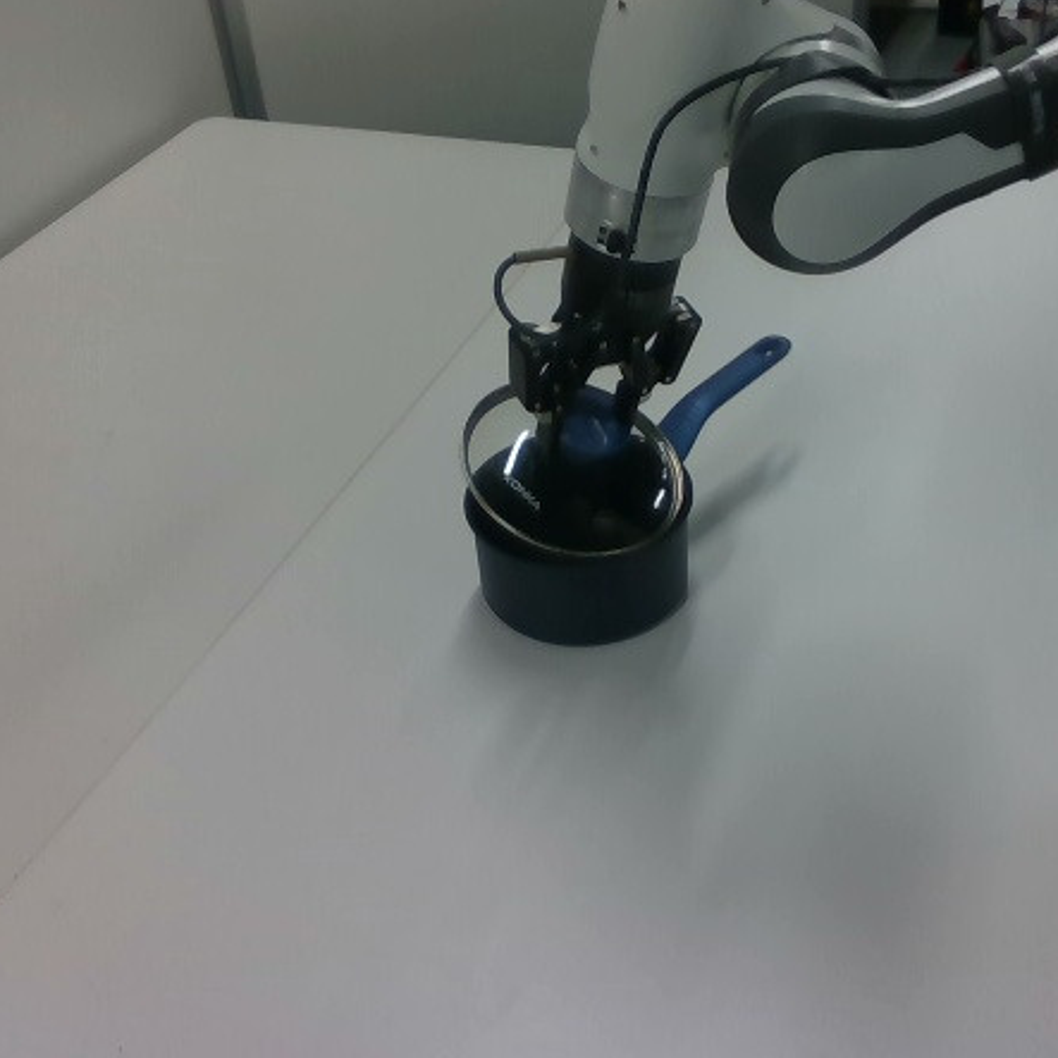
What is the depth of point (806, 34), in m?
0.82
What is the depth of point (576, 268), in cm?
92.4
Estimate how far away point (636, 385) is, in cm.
101.7
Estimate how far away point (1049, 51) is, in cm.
75.3
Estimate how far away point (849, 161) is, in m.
0.76
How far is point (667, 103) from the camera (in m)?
0.82
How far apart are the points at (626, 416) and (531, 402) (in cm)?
9.2
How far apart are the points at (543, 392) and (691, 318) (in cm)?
11.5
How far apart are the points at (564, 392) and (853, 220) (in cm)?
27.7
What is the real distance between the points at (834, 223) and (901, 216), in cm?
3.8
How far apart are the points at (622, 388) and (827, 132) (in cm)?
32.1
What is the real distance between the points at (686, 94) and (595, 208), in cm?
9.5
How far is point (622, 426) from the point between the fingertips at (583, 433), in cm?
2.9
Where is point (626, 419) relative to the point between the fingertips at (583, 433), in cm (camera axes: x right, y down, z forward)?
3.1, -1.0, -0.3
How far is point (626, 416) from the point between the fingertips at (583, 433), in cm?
3.3
